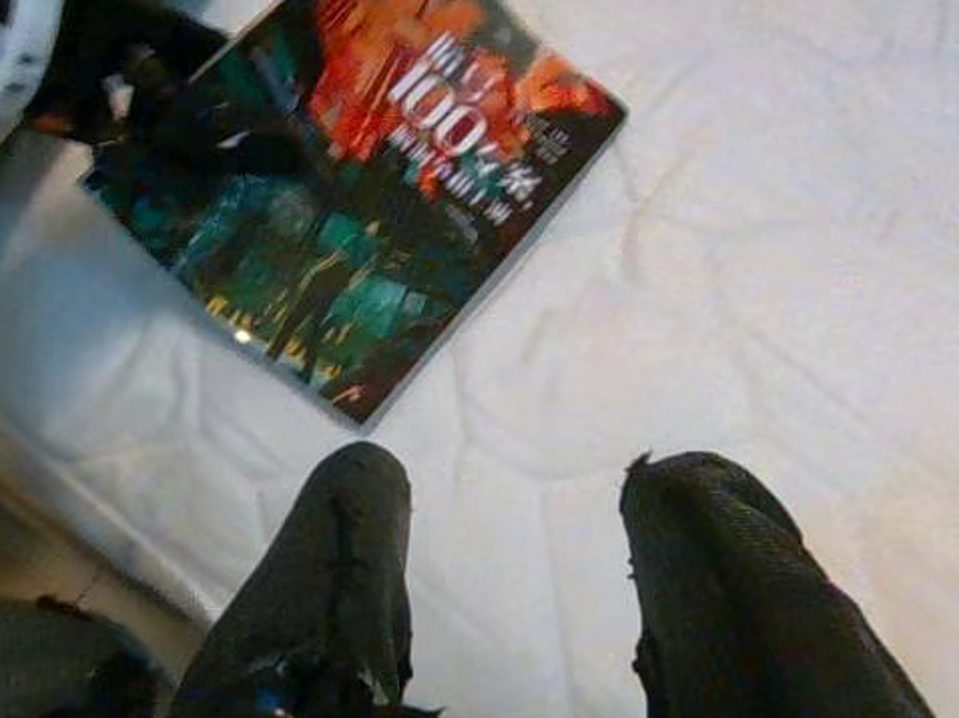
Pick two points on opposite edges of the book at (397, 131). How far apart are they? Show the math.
Real size ≈ 18.7 cm
Edge pixels: (209, 313), (515, 18)
Size in pixels = √((515 − 209)² + (313 − 18)²) = 425 px
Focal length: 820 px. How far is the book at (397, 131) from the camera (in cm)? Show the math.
Depth = focal length × real size / size in pixels = 820 × 18.7 / 425 = 36.1 cm
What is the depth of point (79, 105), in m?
0.281
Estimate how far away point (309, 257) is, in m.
0.325
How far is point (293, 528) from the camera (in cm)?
8.0
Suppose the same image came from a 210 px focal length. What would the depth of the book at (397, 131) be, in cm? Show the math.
Depth = focal length × real size / size in pixels = 210 × 18.7 / 425 = 9.2 cm
